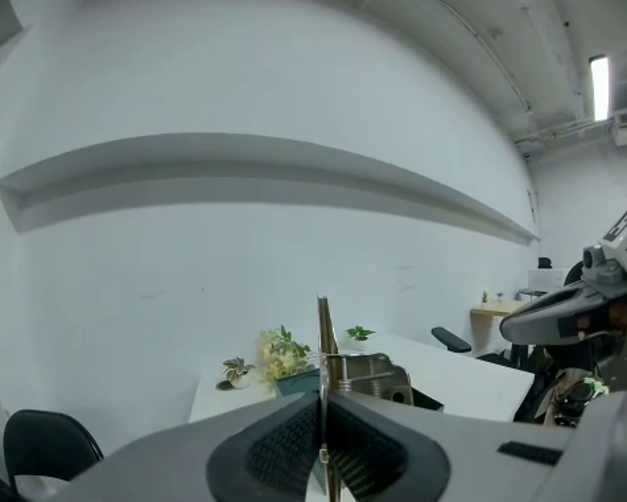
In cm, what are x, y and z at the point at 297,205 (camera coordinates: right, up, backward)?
(-5.8, 16.9, -74.0)

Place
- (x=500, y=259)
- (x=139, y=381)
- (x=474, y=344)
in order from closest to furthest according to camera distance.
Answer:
1. (x=139, y=381)
2. (x=474, y=344)
3. (x=500, y=259)

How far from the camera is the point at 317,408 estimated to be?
0.085 metres

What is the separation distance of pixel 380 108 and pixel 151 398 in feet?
4.650

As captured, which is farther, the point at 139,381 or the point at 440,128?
the point at 440,128

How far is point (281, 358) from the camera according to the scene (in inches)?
19.68

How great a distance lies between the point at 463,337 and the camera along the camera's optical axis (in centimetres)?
111.9

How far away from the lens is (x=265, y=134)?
56.2cm

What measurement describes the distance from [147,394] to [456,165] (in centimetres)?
177.5

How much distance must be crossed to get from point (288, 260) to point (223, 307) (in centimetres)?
26.7

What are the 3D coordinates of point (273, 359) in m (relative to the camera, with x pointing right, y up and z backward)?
(-0.115, -0.305, -0.502)

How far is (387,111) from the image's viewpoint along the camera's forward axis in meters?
0.812

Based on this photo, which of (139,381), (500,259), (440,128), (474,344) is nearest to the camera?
(139,381)

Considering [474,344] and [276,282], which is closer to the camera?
[276,282]

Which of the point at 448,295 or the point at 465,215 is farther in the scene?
the point at 465,215

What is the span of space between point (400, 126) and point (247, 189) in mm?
739

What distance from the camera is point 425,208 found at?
1.058 m

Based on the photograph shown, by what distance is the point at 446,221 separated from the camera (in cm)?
114.1

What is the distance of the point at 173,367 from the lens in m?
0.482

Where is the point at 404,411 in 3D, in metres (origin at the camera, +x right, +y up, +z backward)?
(0.040, -0.069, -0.064)

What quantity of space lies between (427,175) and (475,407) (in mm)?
918

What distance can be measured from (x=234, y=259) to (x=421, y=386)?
2.143 feet

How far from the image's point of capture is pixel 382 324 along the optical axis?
32.44 inches
